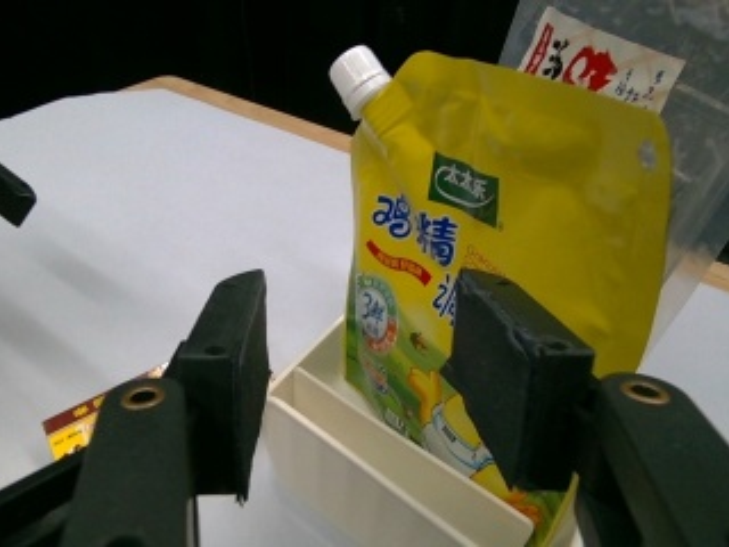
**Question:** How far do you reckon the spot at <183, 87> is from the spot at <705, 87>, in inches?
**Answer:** 27.3 inches

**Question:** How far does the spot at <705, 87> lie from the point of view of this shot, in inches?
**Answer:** 7.1 inches

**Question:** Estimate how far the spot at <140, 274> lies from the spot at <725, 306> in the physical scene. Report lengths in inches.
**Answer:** 18.4 inches

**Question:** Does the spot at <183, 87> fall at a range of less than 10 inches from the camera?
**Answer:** No

